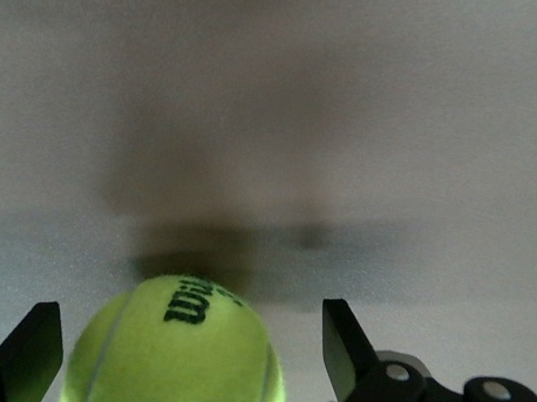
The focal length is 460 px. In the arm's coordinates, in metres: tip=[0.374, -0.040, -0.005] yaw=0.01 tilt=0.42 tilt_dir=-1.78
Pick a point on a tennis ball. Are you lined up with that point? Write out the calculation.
Tennis ball: pixel (176, 353)
Where the gripper would land: (194, 295)
Error right in the picture ~ 0.001 m
Error up in the picture ~ 0.025 m (as if seen from straight overhead; perspective puts the point's pixel below the landing spot)
Picture right, in the arm's axes = (cos(yaw), sin(yaw)) = (cos(0.01), sin(0.01)) = (1.000, 0.010)
Picture up, in the arm's axes = (-sin(yaw), cos(yaw)) = (-0.010, 1.000)
Move = error right * picture right + error up * picture up = 0.001 * (1.000, 0.010) + 0.025 * (-0.010, 1.000) = (0.001, 0.025) m
Goal = tip + move = (0.374, -0.040) + (0.001, 0.025) = (0.375, -0.015) m
Distance to move = sqrt(0.001**2 + 0.025**2) = 0.025 m
Lined up (within 0.02 m)? 0.025 >= 0.02, so no
